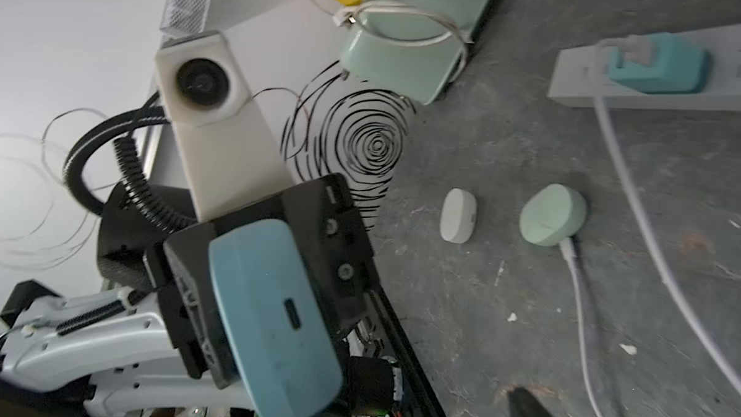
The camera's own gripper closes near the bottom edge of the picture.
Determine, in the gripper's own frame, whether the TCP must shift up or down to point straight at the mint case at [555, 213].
down
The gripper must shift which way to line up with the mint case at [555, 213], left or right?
right
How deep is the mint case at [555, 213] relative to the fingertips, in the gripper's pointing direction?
about 24.9 centimeters
